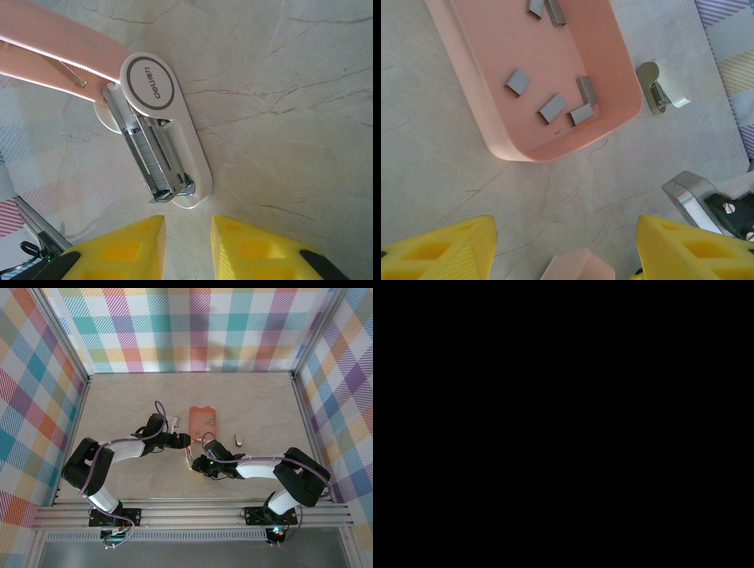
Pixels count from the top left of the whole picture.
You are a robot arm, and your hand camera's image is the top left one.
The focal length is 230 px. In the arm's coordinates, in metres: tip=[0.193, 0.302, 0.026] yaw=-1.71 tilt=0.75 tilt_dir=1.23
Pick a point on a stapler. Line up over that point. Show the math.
Stapler: at (189, 140)
Spot straight below the gripper: (210, 210)
Error right in the picture ≈ -0.007 m
Error up in the picture ≈ 0.033 m
Picture right, in the arm's axes = (cos(yaw), sin(yaw)) = (cos(-1.71), sin(-1.71)) = (-0.139, -0.990)
Picture up, in the arm's axes = (-sin(yaw), cos(yaw)) = (0.990, -0.139)
Move = error right * picture right + error up * picture up = -0.007 * (-0.139, -0.990) + 0.033 * (0.990, -0.139) = (0.034, 0.002) m
Goal = tip + move = (0.193, 0.302) + (0.034, 0.002) = (0.227, 0.304) m
Length of the move = sqrt(0.034^2 + 0.002^2) = 0.034 m
Lined up already (within 0.02 m)? 0.034 >= 0.02, so no
